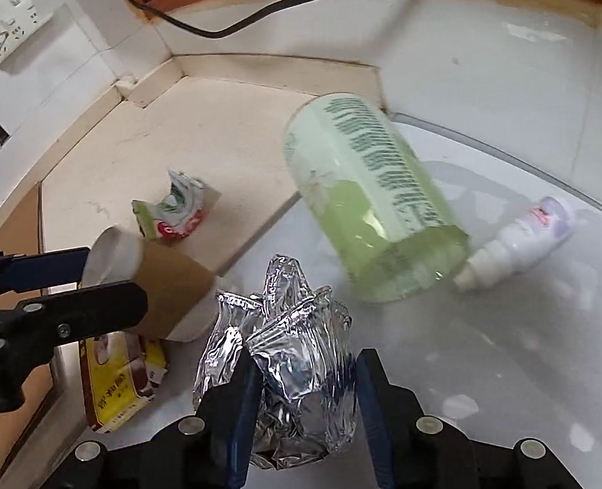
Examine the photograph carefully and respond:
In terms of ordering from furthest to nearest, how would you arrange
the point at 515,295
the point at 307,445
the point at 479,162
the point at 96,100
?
the point at 96,100, the point at 479,162, the point at 515,295, the point at 307,445

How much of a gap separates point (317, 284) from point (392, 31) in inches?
6.41

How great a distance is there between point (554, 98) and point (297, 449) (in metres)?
0.199

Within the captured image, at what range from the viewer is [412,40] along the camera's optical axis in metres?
0.179

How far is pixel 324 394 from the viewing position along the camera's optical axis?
4.06 inches

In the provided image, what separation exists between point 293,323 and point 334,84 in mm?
226

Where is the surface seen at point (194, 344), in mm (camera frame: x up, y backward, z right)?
(-60, -202, -66)

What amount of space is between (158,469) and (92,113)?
31.07 inches

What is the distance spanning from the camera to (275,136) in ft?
0.971

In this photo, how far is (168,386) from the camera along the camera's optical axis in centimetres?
19.1

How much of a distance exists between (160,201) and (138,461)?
0.270 m

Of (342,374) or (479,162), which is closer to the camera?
(342,374)

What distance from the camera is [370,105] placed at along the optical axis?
0.569ft

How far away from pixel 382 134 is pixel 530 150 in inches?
3.93

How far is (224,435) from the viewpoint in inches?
2.83

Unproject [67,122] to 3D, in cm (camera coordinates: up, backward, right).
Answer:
(29.0, -64.0, -53.0)

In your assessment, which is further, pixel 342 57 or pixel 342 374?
pixel 342 57

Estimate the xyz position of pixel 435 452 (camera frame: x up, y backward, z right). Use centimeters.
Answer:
(-4.4, -6.3, 2.9)

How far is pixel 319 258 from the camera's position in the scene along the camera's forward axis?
209 millimetres

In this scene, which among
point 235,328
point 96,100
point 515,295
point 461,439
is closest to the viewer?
point 461,439

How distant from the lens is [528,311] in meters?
0.150

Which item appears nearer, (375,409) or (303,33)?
(375,409)

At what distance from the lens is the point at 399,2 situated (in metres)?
0.161
